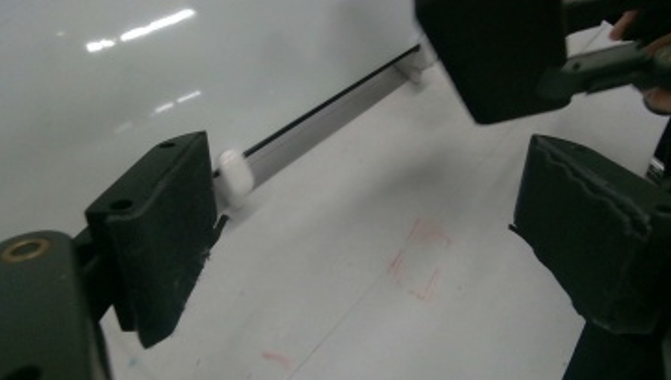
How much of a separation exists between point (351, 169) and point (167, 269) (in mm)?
172

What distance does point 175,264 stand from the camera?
0.081 metres

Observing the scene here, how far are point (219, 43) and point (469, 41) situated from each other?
0.337ft

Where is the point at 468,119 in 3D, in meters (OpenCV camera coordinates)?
(0.100, -0.053, 0.301)

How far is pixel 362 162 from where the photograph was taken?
0.248 meters

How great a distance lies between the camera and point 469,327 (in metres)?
0.213

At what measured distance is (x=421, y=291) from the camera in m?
0.215

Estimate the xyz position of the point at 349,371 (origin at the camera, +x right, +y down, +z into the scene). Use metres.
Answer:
(0.006, 0.083, 0.183)

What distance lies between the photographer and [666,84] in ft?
0.575

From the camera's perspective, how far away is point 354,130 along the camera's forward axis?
25.9cm

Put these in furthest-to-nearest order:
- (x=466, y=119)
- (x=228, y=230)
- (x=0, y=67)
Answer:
(x=466, y=119)
(x=228, y=230)
(x=0, y=67)

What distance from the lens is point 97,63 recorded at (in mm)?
140

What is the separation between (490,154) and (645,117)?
8.69 inches

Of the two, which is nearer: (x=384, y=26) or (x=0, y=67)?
(x=0, y=67)

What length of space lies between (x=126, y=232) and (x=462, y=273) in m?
0.197

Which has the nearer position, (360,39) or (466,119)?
(360,39)

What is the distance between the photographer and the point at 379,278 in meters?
0.211

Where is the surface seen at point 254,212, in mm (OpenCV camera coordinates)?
(-42, 12, 209)

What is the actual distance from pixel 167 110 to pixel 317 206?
93 millimetres

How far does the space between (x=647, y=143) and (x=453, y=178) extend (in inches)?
9.27

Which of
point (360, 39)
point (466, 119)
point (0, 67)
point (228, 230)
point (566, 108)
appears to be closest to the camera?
point (0, 67)

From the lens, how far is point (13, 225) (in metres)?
0.132
